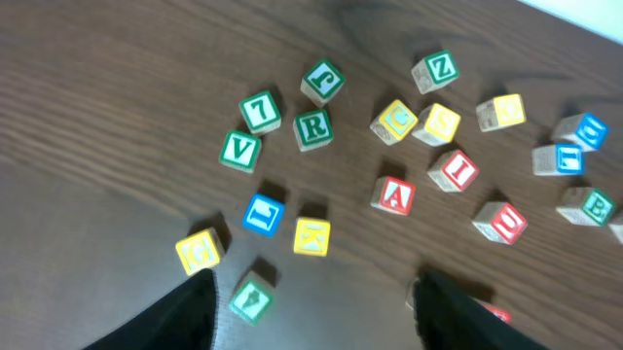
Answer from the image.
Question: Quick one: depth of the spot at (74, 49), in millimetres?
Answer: 297 millimetres

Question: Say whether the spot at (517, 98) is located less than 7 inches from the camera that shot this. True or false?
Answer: false

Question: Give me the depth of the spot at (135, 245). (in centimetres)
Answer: 29.1 centimetres

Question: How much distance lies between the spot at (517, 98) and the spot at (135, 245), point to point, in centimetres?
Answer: 40.0 centimetres

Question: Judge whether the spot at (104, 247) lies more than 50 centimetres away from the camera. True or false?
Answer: false

